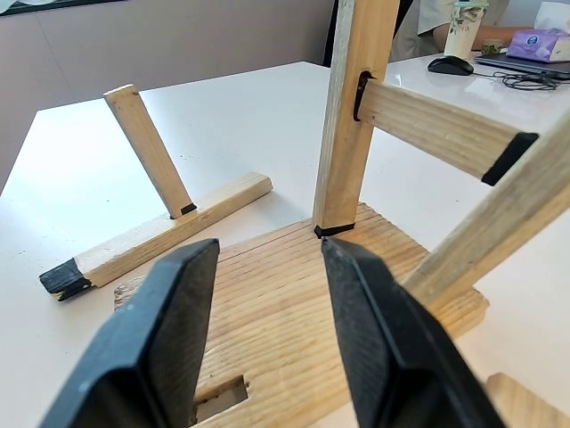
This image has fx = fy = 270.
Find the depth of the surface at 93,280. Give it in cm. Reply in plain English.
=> The distance from the camera to the surface at 93,280 is 22.4cm.
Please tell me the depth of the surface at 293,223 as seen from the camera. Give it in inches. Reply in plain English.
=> The camera sees the surface at 293,223 at a depth of 10.8in.
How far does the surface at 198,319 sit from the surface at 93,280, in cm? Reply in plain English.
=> The 3D distance between the surface at 93,280 and the surface at 198,319 comes to 19.4cm.
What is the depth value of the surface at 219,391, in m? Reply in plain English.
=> From where the picture was taken, the surface at 219,391 is about 0.151m away.
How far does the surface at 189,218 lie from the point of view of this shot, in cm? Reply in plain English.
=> Looking through the camera, the surface at 189,218 is about 26.7cm away.
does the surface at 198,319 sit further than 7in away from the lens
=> No.
